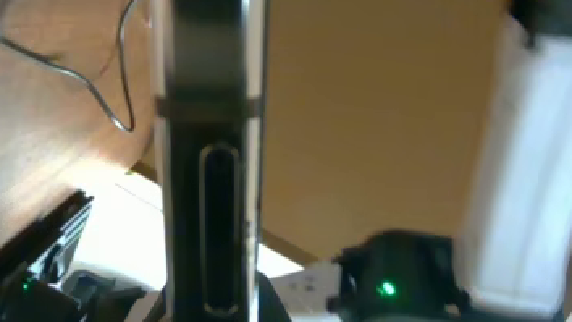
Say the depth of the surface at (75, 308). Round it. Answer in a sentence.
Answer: It's roughly 0.48 m from the lens.
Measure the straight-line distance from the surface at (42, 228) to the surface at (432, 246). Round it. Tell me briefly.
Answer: 0.41 m or so.
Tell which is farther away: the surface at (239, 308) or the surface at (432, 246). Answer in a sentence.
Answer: The surface at (432, 246) sits farther back.
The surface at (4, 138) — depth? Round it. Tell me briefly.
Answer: Roughly 0.38 m.
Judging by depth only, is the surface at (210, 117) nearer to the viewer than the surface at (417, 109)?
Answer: yes
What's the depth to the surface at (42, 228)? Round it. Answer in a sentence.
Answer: I'd say 0.56 m.
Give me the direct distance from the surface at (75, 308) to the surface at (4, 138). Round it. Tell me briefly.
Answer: 0.19 m or so.
